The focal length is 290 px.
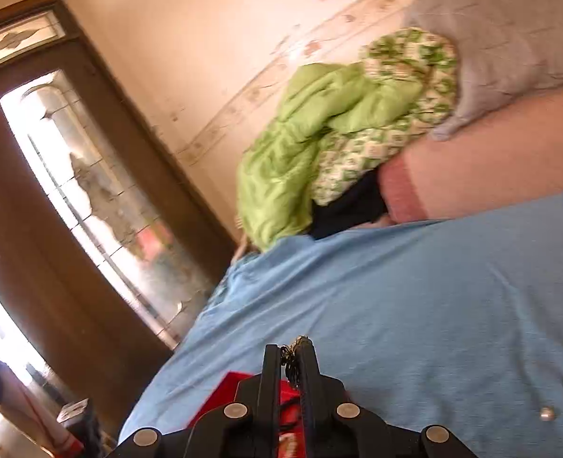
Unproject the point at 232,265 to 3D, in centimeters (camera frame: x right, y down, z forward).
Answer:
(-16.8, 12.4, 98.4)

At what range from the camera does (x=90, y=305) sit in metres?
0.888

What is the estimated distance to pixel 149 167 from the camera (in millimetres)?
1218

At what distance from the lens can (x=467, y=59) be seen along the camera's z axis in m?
0.436

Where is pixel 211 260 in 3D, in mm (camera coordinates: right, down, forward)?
(-325, 141, 1315)

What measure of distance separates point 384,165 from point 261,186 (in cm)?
37.7

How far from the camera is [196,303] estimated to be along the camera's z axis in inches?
47.51

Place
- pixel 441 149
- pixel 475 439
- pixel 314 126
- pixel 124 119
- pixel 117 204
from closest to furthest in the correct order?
1. pixel 475 439
2. pixel 441 149
3. pixel 314 126
4. pixel 117 204
5. pixel 124 119

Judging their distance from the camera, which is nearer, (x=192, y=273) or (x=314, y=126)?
(x=314, y=126)

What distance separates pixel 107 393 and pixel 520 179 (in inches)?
55.01

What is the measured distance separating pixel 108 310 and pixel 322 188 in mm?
879

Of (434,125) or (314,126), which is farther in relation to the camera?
(314,126)

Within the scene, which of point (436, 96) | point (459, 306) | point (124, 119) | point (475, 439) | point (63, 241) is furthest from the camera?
point (124, 119)

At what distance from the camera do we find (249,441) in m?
0.061

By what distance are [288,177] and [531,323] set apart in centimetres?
68.1

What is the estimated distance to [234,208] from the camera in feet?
4.762

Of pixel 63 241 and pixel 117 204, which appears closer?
pixel 63 241

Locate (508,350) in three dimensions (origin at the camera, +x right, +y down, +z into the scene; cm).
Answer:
(25.4, 12.1, 22.7)

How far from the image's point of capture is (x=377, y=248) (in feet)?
2.030

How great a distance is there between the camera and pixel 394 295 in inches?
17.43

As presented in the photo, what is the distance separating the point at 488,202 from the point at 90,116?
4.949ft

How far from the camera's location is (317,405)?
73 millimetres

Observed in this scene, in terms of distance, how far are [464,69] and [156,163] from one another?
48.79 inches
